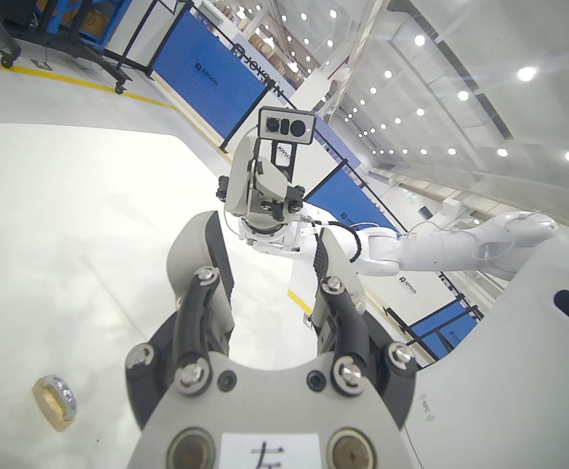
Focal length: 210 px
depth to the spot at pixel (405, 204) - 5.78 metres
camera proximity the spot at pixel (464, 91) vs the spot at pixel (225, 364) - The spot at pixel (225, 364)
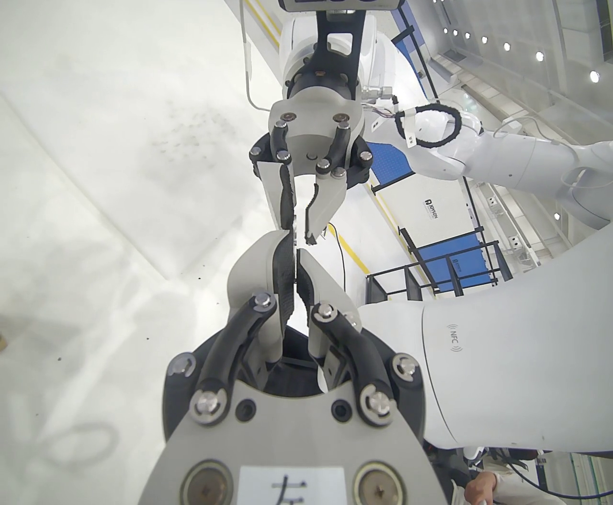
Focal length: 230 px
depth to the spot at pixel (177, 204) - 0.25 metres
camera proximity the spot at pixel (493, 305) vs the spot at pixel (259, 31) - The spot at pixel (493, 305)
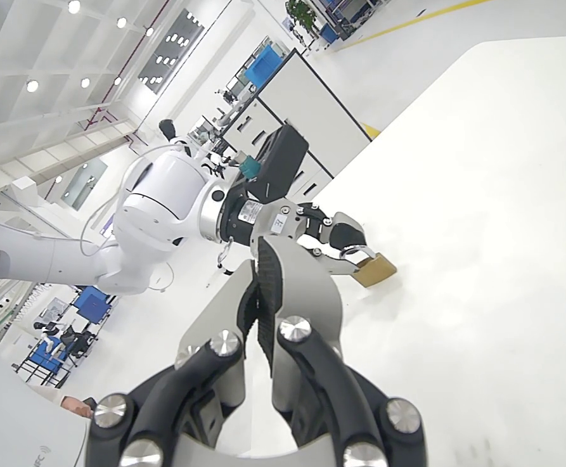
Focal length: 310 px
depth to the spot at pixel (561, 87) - 0.36 metres
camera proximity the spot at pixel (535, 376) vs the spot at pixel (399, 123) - The spot at pixel (535, 376)
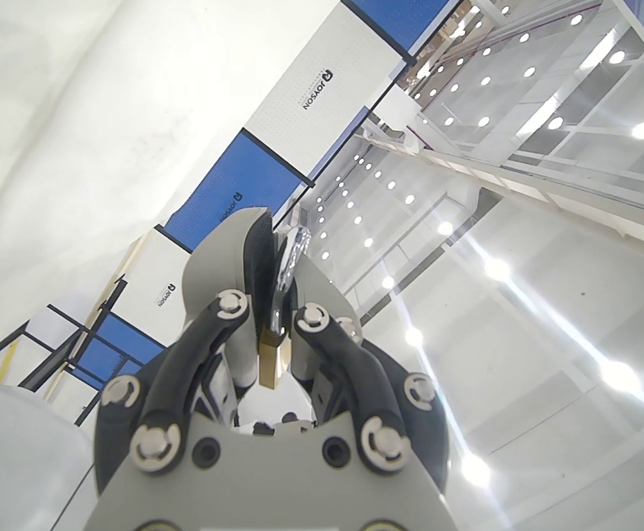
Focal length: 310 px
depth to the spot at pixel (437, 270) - 10.93 metres
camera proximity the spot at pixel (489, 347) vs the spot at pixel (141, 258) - The spot at pixel (141, 258)
